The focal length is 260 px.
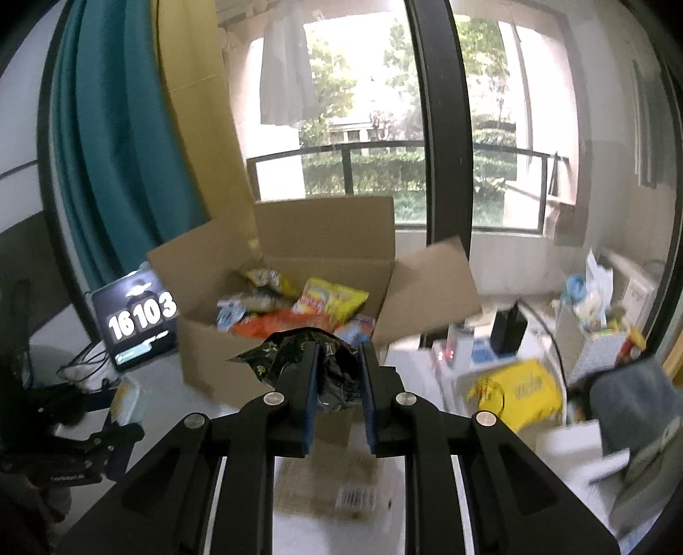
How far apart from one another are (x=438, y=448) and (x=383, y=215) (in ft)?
1.272

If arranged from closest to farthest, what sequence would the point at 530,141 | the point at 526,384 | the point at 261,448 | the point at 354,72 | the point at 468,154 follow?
1. the point at 261,448
2. the point at 526,384
3. the point at 468,154
4. the point at 354,72
5. the point at 530,141

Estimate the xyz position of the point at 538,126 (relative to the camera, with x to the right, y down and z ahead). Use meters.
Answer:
(1.582, -1.200, 1.347)

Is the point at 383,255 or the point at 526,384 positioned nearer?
the point at 526,384

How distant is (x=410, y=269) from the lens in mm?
363

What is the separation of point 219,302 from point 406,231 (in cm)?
158.7

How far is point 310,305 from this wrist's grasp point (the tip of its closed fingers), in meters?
0.289

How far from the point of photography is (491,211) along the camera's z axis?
1.713 m

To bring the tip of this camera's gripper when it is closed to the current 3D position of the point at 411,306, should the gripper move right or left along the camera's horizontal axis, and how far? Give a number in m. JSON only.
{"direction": "right", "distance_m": 0.079}

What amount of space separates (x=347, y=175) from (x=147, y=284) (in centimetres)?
160.1

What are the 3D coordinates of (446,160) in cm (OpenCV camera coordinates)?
(16.4, -17.9, 34.7)

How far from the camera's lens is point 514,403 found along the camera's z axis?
21.5 cm

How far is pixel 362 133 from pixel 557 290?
1.960m

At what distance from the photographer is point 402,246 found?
1.840 m

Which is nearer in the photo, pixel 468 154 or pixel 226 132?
pixel 468 154

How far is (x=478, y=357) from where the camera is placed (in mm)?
340

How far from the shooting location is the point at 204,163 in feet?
1.283

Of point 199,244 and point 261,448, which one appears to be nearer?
point 261,448

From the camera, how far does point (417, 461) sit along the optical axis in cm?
5.0

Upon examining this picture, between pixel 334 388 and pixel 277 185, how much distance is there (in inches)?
79.69

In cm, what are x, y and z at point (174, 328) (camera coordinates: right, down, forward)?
(-32.3, 9.8, 44.3)

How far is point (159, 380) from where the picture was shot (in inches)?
14.57

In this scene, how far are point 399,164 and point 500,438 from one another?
1864 millimetres

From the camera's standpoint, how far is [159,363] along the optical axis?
408 mm

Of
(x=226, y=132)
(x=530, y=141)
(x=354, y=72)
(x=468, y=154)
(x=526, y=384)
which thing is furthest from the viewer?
(x=530, y=141)

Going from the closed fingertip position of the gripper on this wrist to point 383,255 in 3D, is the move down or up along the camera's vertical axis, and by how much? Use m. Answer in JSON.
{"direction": "up", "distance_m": 0.076}

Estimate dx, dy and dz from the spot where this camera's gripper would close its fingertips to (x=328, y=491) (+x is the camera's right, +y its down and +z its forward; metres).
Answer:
(-0.010, 0.175, 0.070)
